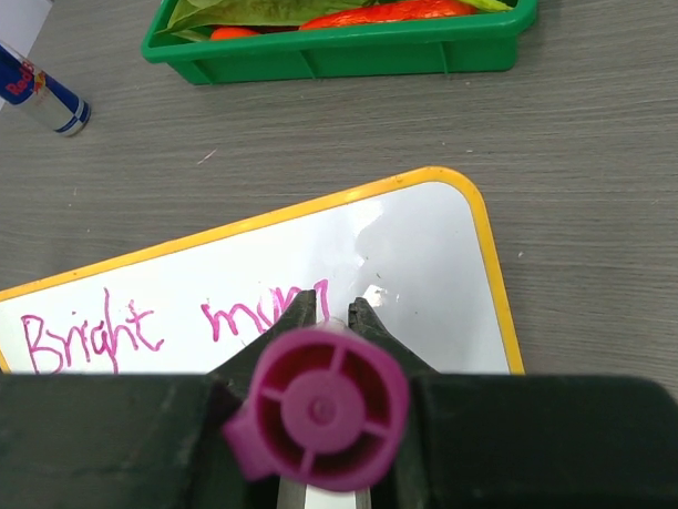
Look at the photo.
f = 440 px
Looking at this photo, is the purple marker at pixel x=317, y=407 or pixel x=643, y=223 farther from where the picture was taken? pixel x=643, y=223
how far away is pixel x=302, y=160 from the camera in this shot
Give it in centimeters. 38.5 centimeters
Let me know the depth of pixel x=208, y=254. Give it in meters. 0.211 meters
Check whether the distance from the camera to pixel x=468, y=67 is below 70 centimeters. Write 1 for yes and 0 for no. 1
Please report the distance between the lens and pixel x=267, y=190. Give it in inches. 15.3 inches
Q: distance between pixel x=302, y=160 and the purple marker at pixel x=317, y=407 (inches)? 13.9 inches
